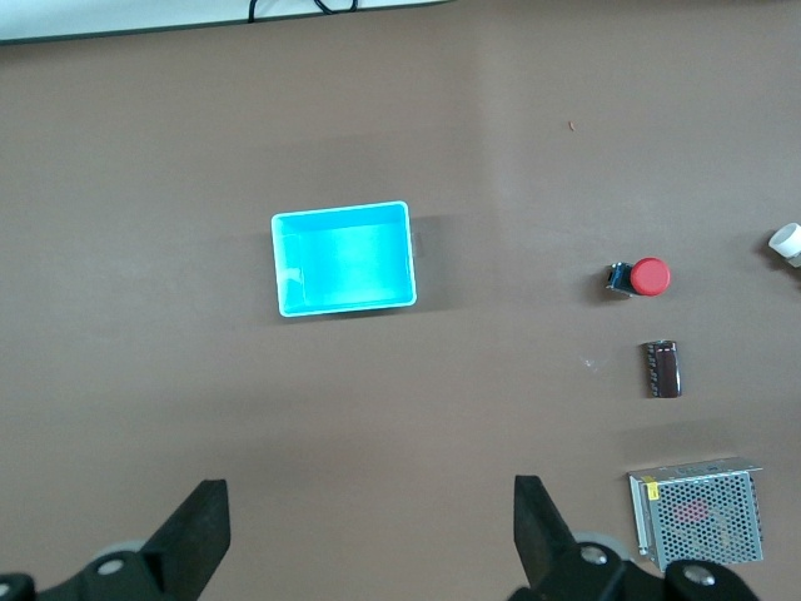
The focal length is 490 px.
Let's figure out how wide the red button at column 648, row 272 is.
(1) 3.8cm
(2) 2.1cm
1
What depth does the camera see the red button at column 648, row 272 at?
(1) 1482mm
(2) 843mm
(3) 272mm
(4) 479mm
4
